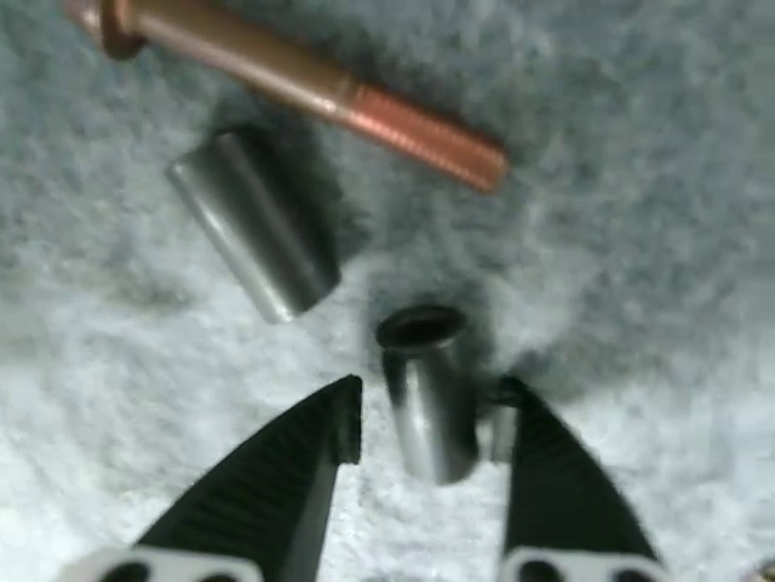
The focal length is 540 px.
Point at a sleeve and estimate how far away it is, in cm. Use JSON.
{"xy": [425, 369], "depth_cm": 9.1}
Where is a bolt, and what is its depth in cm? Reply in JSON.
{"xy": [291, 79], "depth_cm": 7.6}
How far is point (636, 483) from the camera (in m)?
0.102
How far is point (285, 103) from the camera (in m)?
0.080
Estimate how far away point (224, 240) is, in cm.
8.4
